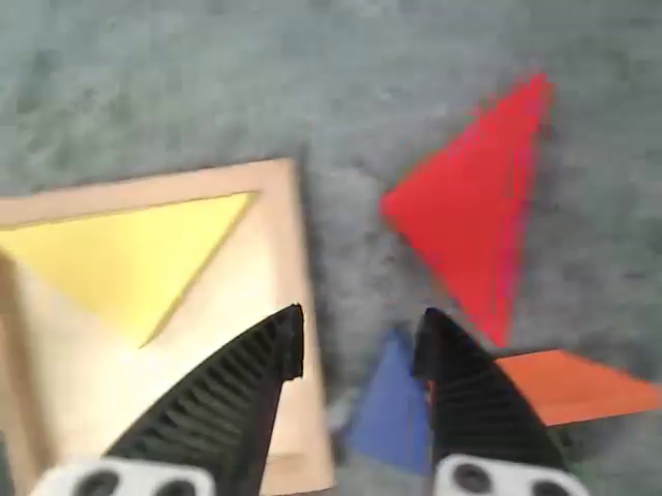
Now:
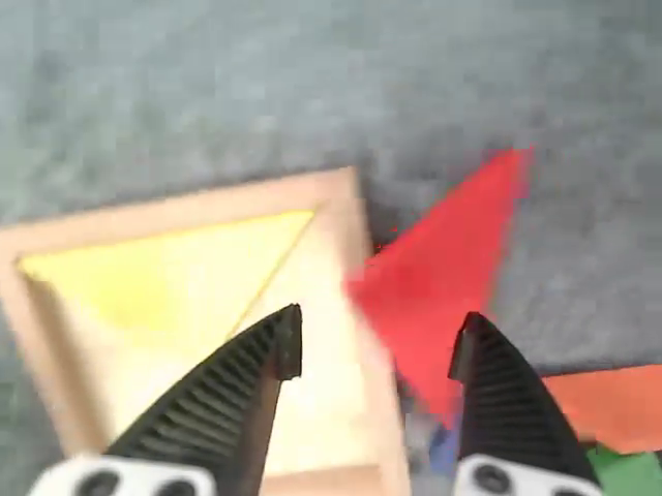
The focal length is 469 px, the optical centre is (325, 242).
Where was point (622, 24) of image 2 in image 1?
[516, 52]
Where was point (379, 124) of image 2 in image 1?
[316, 125]
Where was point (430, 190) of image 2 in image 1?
[358, 184]
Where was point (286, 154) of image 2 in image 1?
[235, 146]
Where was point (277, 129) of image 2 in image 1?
[229, 125]
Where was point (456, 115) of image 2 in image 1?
[380, 120]
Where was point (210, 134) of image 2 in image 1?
[171, 126]
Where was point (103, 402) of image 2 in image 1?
[48, 375]
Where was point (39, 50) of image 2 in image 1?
[36, 49]
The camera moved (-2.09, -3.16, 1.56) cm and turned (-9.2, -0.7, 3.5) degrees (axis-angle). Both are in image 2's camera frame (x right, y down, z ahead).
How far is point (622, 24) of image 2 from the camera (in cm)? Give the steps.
Same point in image 1: (516, 52)
Lens distortion: small
Without the rotation = (516, 52) rotated by (9.2, 0.7, -3.5) degrees = (524, -57)
Disparity in x = 524 − 622 = -98 px
Pixels from centre = 524 − 325 = 199 px
Depth = (focal length × move right − pixels from centre × move ahead) ÷ disparity = (469 × (-2.09) − 199 × 1.56) ÷ (-98) = (-980.21 − 310.44) ÷ (-98) = -1290.65 ÷ (-98) = 13.2 cm
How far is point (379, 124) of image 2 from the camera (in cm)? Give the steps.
Same point in image 1: (316, 125)
Lens distortion: small
Without the rotation = (316, 125) rotated by (9.2, 0.7, -3.5) degrees = (311, 42)
Disparity in y = 42 − 124 = -82 px
Pixels from centre = 42 − 242 = -200 px
Depth = (focal length × move down − pixels from centre × move ahead) ÷ disparity = (469 × (-3.16) − (-200) × 1.56) ÷ (-82) = (-1482.04 − (-312)) ÷ (-82) = -1170.04 ÷ (-82) = 14.3 cm
